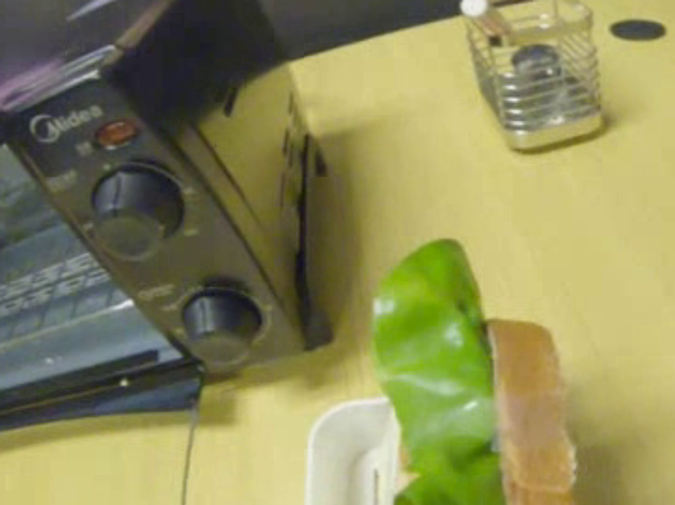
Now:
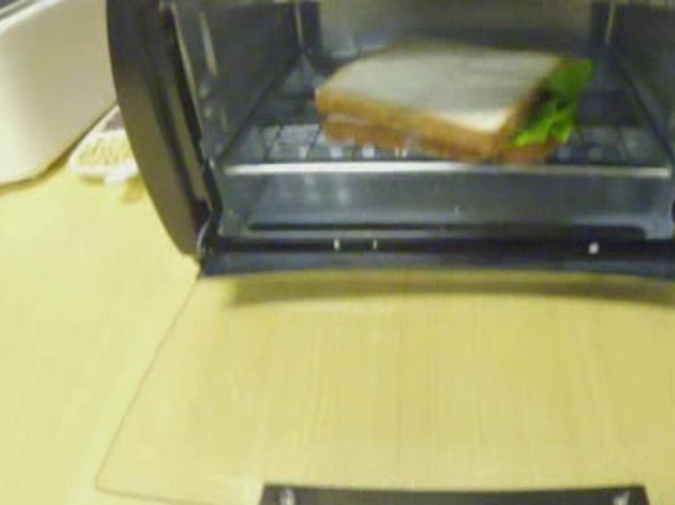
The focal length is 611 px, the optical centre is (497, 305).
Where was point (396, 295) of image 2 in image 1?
[27, 443]
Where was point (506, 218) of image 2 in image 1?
[56, 367]
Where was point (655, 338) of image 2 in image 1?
[193, 462]
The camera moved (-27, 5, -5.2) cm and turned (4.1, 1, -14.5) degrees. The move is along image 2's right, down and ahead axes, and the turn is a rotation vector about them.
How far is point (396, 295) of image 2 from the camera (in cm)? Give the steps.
Match in image 1: (27, 443)
Lens distortion: too large to triangulate
Depth ≈ 34.1 cm
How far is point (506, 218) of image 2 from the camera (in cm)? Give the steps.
Match in image 1: (56, 367)
Lens distortion: too large to triangulate
Depth ≈ 33.3 cm
